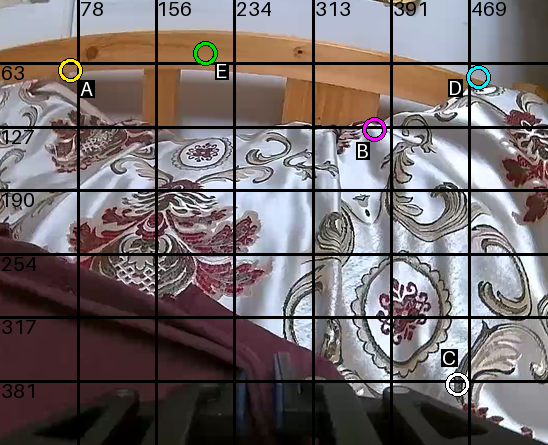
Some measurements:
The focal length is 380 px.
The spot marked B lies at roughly 37.5 cm from the camera.
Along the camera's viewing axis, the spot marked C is 15.4 cm out.
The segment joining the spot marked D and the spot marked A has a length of 59.6 cm.
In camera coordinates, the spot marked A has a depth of 46.7 cm.
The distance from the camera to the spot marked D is 48.6 cm.
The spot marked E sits 45.3 cm from the camera.
